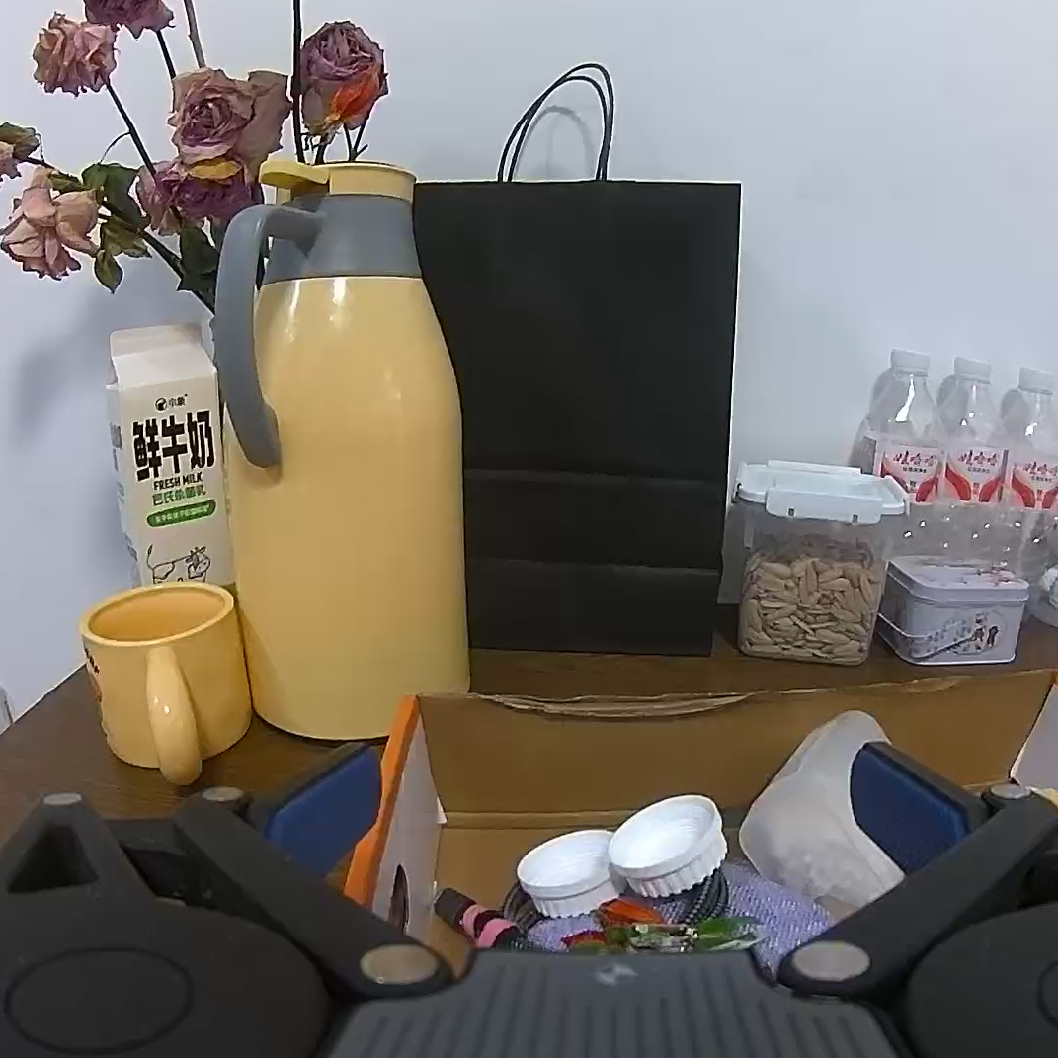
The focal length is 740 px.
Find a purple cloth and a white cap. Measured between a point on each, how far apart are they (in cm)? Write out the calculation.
Purple cloth: pixel (783, 917), depth ≈ 22.7 cm
White cap: pixel (669, 846), depth ≈ 23.7 cm
Difference in the image plane ≈ 4.6 cm
Depth difference = 23.7 - 22.7 = 1.0 cm
Total distance = √(difference in the image plane² + depth difference²) = √(4.6² + 1.0²) = 4.7 cm
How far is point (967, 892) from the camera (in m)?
0.070
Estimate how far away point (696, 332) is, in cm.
46.2
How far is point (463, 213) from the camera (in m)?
0.451
